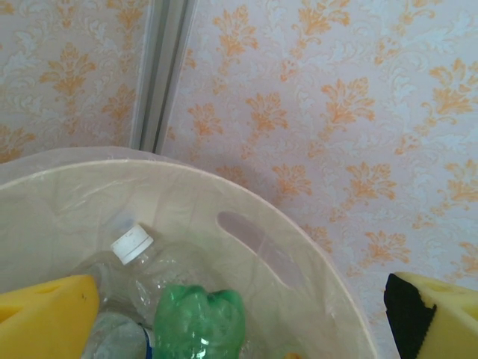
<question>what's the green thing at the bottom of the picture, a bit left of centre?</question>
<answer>It's a green plastic bottle, seen from its bumpy base.</answer>
<question>Measured only along the gripper's pointing direction, how far away from the fingertips is the white cap at pixel (131, 243)?</question>
<answer>0.128 m</answer>
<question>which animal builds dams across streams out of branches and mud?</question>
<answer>Beavers build dams from branches and mud.</answer>
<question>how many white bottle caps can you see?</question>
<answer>just one</answer>
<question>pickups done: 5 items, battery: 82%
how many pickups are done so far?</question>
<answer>5 items</answer>
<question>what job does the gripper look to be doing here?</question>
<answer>sorting or binning plastic bottles</answer>
